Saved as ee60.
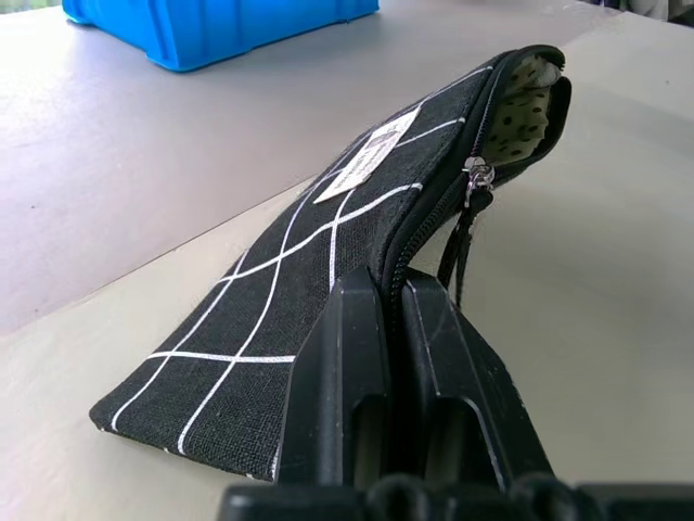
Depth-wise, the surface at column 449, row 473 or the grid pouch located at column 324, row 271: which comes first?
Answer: The surface at column 449, row 473.
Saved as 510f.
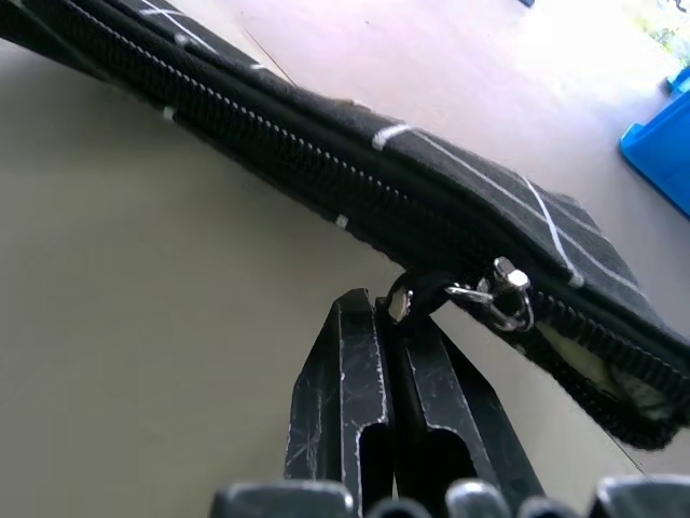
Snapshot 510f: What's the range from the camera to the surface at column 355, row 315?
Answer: 7.9 cm.
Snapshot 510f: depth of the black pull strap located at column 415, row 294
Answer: 7.3 cm.
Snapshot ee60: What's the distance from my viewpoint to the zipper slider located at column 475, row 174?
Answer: 11.0 cm.
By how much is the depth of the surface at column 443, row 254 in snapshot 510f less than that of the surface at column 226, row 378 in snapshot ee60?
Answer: 5.5 cm.
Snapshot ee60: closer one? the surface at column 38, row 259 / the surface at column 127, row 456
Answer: The surface at column 127, row 456.
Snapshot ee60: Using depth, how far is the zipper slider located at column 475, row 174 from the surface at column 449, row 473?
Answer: 7.4 cm.
